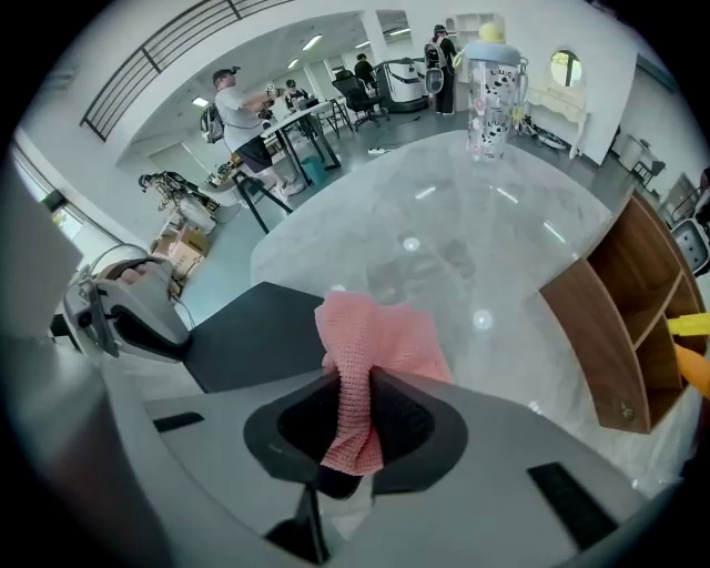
distance from camera to the pink cloth seen at [377, 344]?
0.108 meters.
How far from the camera would you say the point at [398, 432] is?
0.070 meters.
Does the point at [487, 305] lie beyond 0.091 meters of the camera? (yes/no)
Yes.
How far does the point at [397, 226] lie from the point of view of this shot?
0.223 meters.
